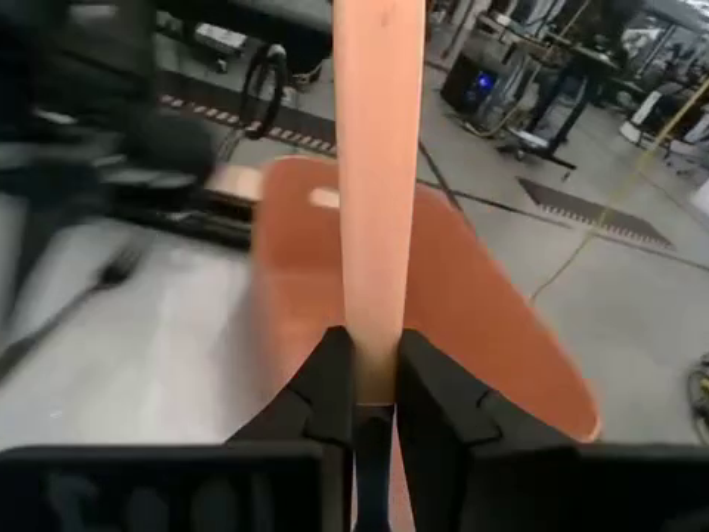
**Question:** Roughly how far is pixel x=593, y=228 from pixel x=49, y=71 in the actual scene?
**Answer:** 362 centimeters.

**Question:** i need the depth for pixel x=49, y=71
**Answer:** 17 centimeters.

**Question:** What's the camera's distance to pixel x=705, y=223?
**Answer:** 438 centimeters.

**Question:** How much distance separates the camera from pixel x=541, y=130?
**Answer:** 437 centimeters.

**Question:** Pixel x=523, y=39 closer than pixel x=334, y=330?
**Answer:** No.

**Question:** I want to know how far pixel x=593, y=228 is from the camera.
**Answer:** 334 centimeters.

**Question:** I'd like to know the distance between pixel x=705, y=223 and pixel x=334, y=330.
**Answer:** 530 centimeters.

